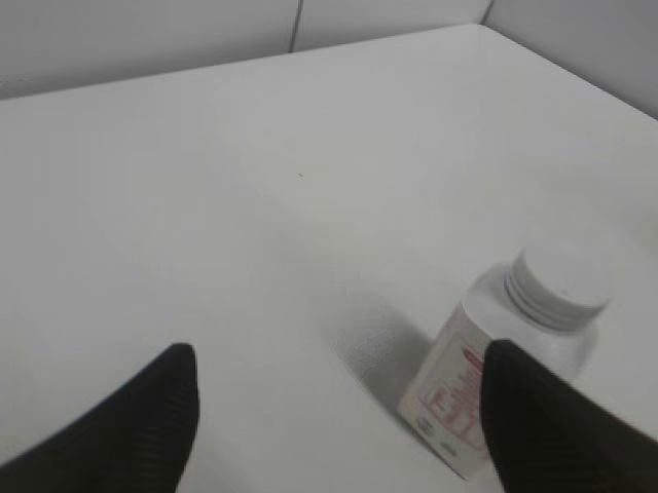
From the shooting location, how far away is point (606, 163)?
1.806ft

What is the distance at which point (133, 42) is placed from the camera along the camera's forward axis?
1.591 feet

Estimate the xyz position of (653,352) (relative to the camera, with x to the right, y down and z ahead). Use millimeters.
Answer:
(230, 87, 362)

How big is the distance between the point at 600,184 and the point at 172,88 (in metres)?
0.431

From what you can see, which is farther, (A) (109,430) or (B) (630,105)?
(B) (630,105)

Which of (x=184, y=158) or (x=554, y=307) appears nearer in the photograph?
(x=554, y=307)

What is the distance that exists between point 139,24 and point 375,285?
0.337m

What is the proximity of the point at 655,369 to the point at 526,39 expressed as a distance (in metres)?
0.607

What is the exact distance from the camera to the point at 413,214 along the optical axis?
41.8 centimetres

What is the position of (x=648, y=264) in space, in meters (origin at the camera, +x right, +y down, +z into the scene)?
(0.273, 0.030, 0.436)

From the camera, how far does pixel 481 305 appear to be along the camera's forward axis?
0.224m

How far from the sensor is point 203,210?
1.206ft

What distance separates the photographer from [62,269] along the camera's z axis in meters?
0.304

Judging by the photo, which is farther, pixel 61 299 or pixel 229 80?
pixel 229 80

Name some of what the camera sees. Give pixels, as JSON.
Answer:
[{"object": "bottle", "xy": [473, 385]}]

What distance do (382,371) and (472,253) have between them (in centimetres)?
14.1

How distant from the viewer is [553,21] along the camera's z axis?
0.765m

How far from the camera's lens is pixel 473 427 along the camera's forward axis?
241 millimetres
